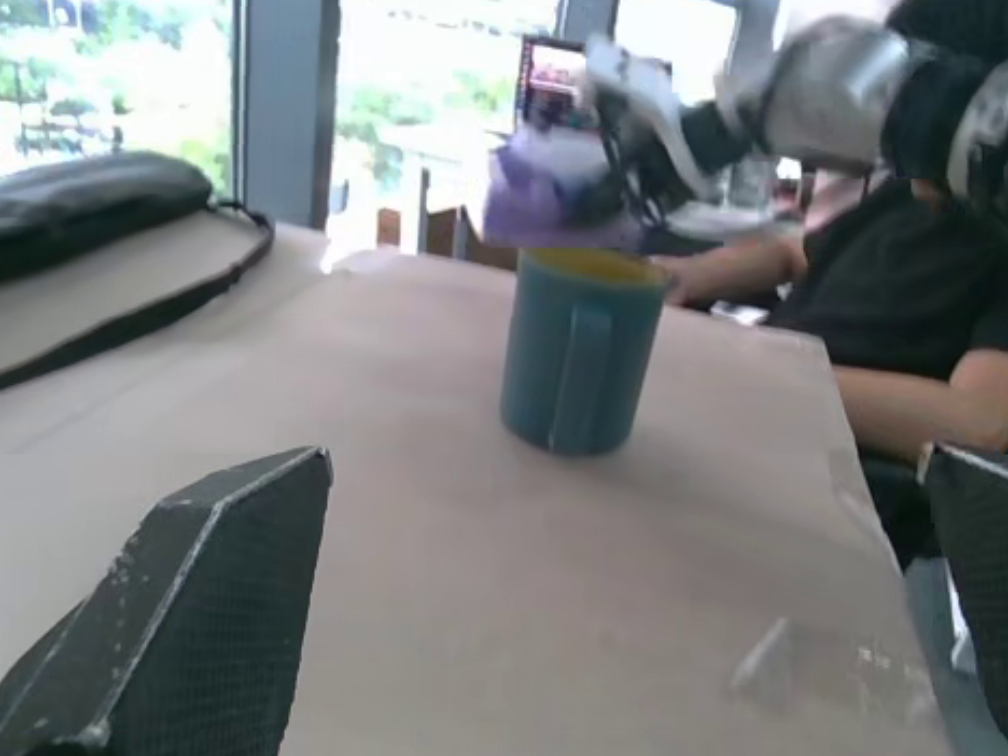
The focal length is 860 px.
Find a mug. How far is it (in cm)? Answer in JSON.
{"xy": [586, 302], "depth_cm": 38.8}
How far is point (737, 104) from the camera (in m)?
0.465
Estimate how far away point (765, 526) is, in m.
0.402
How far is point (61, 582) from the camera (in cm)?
28.6
